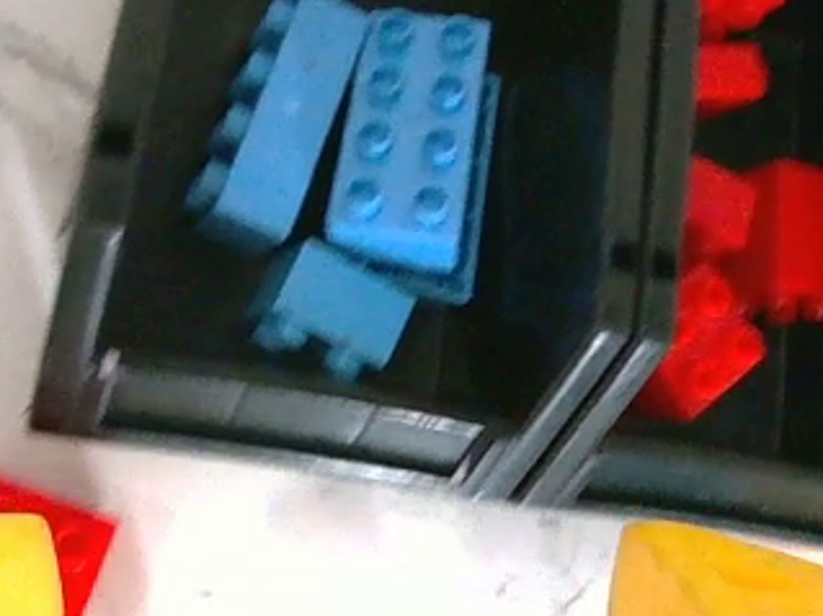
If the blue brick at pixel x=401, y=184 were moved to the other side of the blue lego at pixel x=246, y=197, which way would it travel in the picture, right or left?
left
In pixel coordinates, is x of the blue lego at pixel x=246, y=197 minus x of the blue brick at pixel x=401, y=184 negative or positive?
negative
